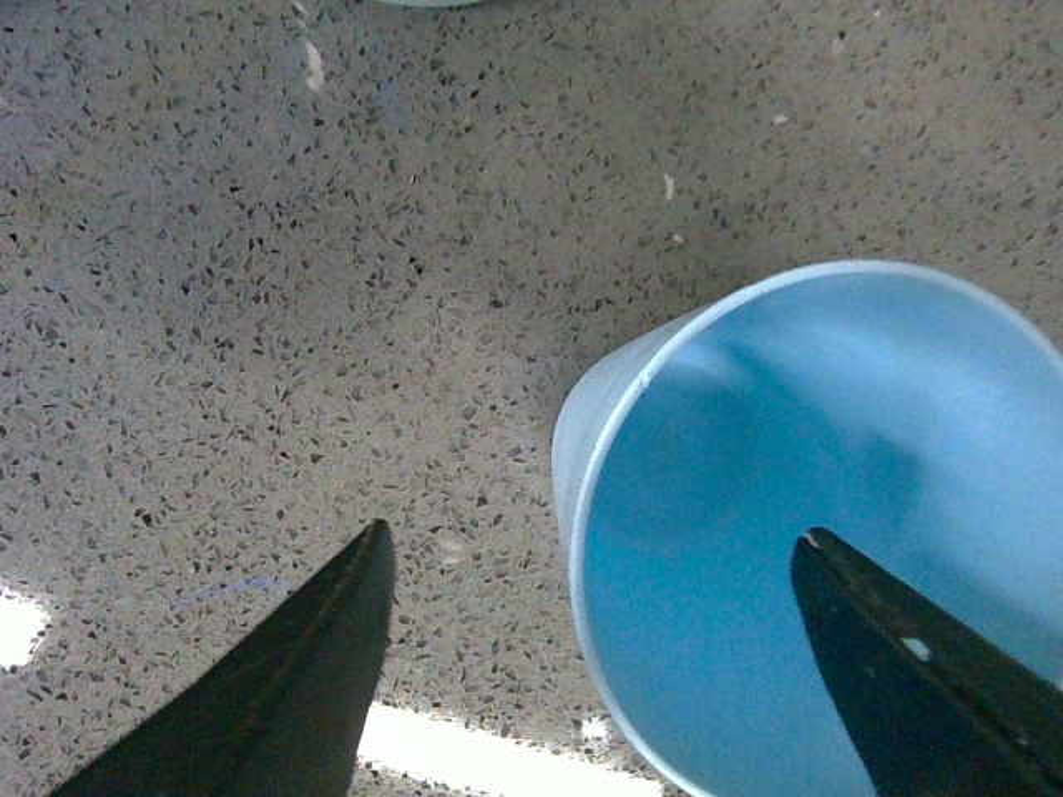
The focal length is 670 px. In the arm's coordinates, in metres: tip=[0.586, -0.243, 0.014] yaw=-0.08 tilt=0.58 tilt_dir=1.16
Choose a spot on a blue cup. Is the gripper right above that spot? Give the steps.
Blue cup: at (869, 399)
Spot straight below the gripper: (508, 497)
Gap right in the picture ~ 0.060 m
Gap up in the picture ~ 0.024 m
Picture right, in the arm's axes = (cos(yaw), sin(yaw)) = (cos(-0.08), sin(-0.08)) = (0.997, -0.080)
Picture up, in the arm's axes = (-sin(yaw), cos(yaw)) = (0.080, 0.997)
Move = gap right * picture right + gap up * picture up = 0.060 * (0.997, -0.080) + 0.024 * (0.080, 0.997) = (0.062, 0.019) m
Target = tip + move = (0.586, -0.243) + (0.062, 0.019) = (0.648, -0.224) m
Length of the move = sqrt(0.062**2 + 0.019**2) = 0.065 m
Lined up (within 0.02 m)? 0.065 >= 0.02, so no
